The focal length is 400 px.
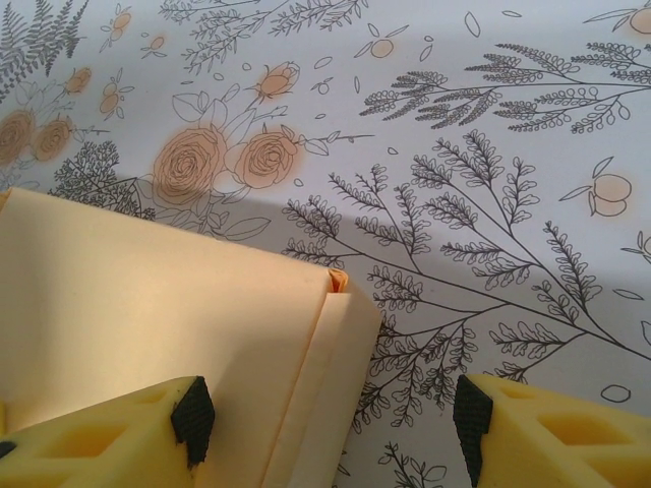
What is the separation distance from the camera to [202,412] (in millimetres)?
89

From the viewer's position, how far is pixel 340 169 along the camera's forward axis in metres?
0.150

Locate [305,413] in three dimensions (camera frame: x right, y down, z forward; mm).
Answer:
(-5, 38, 90)

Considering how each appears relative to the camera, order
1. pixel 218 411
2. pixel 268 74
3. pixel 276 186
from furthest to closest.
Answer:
pixel 268 74
pixel 276 186
pixel 218 411

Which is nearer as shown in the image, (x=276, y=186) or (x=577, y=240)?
(x=577, y=240)

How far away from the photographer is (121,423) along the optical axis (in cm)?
6.9

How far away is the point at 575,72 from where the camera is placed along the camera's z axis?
0.426 ft

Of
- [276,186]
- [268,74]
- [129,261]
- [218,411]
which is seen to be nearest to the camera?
[218,411]

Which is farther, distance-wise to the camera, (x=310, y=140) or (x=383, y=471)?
(x=310, y=140)

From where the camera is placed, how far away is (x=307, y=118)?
16.3 cm

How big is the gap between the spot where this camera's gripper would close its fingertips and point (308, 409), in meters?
0.007

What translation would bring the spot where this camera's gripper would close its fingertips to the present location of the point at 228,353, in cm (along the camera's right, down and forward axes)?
(-2.6, -0.9, 0.5)

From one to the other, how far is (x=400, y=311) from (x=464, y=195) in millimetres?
43

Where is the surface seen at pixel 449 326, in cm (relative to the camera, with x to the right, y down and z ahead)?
(3.6, 2.5, 12.0)

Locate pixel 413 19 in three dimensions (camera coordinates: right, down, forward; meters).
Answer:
(0.035, -0.091, 0.160)

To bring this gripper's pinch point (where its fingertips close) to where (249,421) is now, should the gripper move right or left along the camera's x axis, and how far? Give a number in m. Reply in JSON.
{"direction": "left", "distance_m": 0.019}

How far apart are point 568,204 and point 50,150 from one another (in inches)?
10.02

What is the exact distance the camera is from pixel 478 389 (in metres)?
0.081

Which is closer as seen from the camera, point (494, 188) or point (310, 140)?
point (494, 188)

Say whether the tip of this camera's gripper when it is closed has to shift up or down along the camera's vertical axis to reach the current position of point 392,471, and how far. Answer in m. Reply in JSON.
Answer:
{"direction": "down", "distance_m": 0.030}

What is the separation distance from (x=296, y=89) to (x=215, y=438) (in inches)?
5.38

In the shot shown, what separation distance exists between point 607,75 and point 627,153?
0.028 metres

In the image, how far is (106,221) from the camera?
0.122m

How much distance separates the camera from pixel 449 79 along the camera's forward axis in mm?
146

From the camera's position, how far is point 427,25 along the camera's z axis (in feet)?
0.515

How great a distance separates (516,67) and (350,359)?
0.115 metres

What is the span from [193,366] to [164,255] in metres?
0.032
